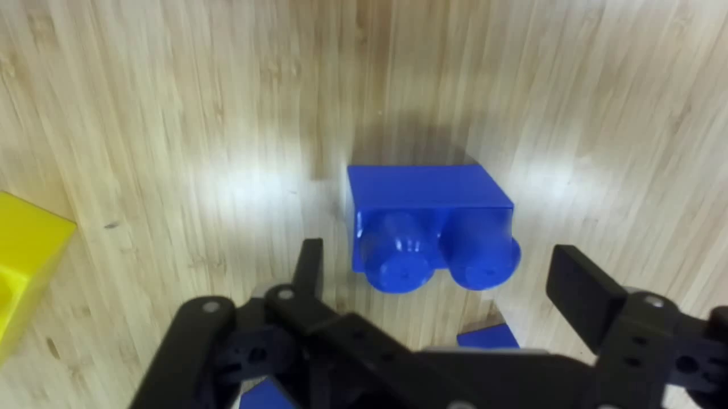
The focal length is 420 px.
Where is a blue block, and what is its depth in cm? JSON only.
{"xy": [433, 211], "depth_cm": 15.0}
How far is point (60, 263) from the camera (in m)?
0.203
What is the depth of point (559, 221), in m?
0.215
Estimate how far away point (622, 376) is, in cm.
7.9
